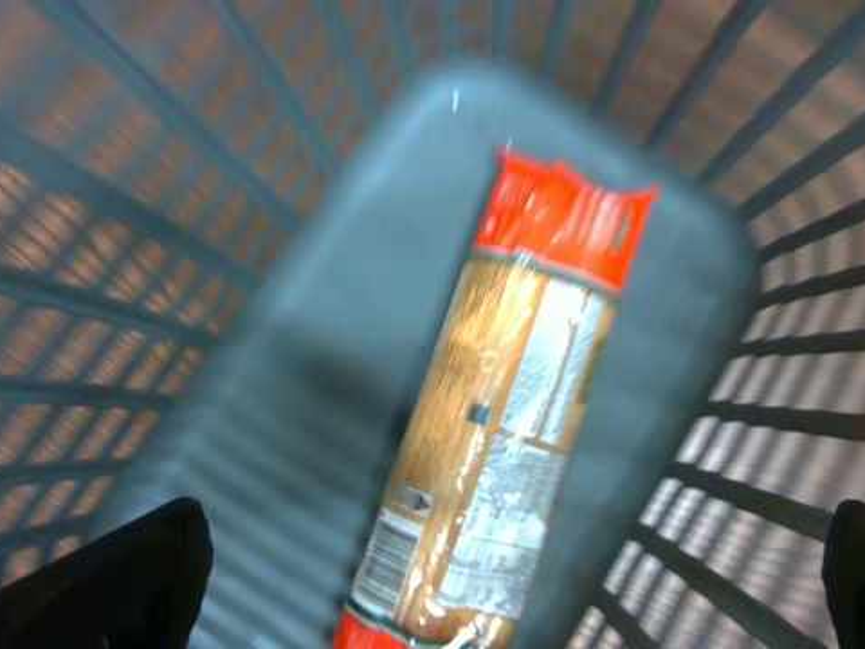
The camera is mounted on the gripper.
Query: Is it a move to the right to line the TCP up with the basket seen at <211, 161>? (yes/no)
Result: No
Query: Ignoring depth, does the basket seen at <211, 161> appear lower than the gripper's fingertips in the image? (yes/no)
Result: No
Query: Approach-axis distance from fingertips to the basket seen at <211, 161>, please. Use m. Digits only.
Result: 0.152
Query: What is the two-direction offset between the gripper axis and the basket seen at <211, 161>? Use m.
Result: left: 0.111; up: 0.032
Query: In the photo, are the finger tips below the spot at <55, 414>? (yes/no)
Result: Yes
